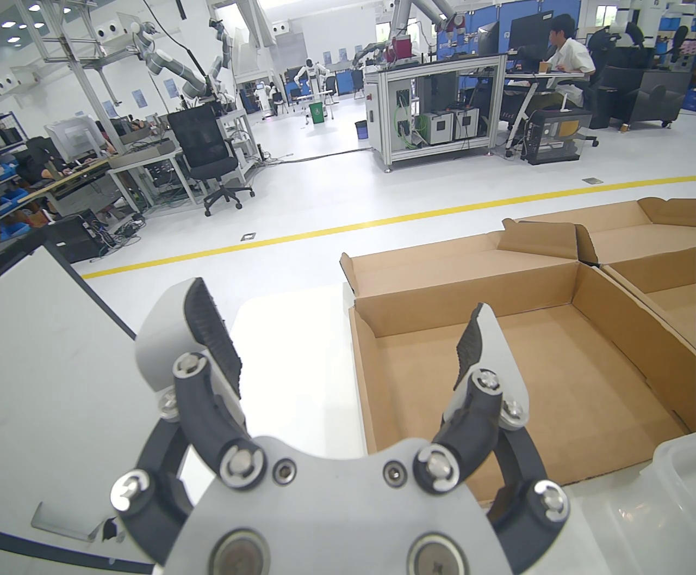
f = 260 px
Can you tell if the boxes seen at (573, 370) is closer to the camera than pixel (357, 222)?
Yes.
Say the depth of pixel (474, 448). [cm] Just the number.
6.5
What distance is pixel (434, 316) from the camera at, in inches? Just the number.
14.3
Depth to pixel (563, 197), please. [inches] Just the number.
75.8
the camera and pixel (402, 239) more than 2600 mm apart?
No.
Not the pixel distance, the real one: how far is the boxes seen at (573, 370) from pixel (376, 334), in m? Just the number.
0.236
